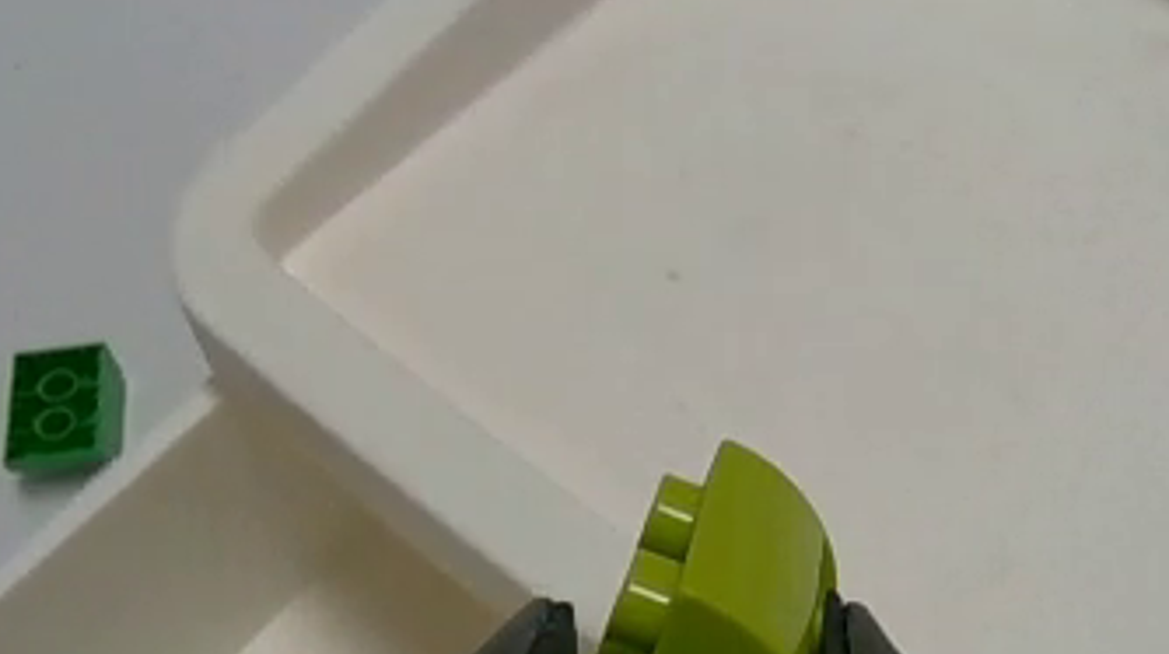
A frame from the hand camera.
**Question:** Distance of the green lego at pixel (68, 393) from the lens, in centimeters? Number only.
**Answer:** 48.6

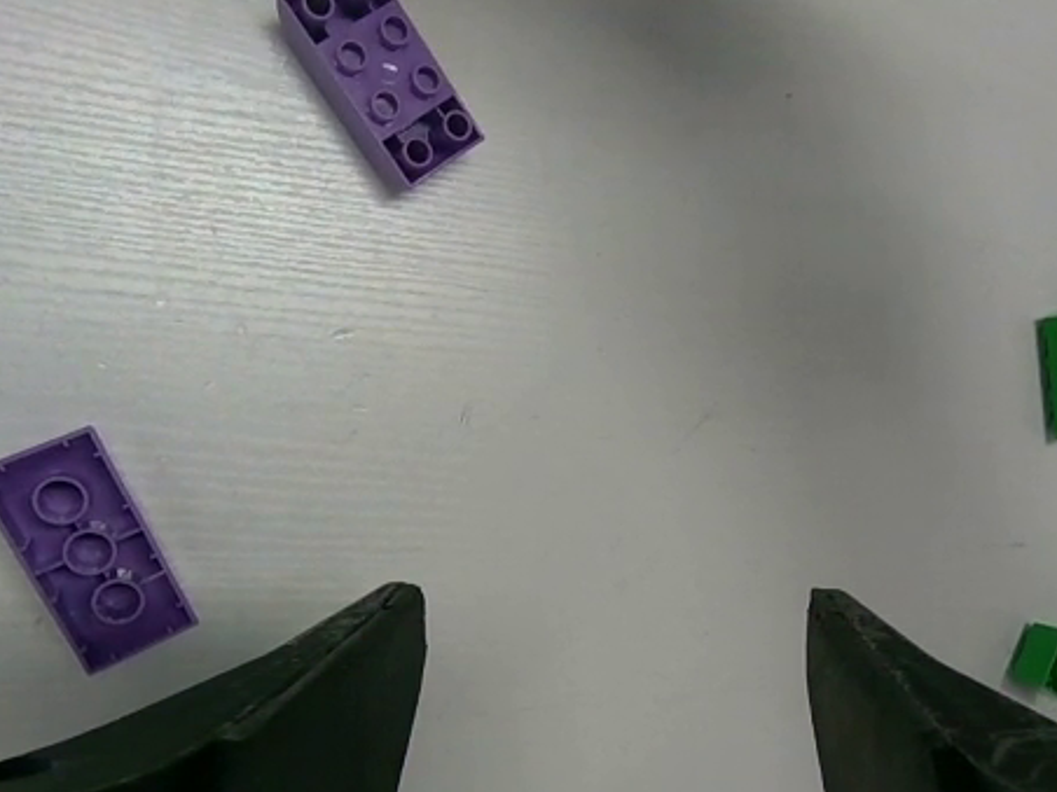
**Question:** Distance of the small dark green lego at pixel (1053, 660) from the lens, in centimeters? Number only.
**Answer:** 46.6

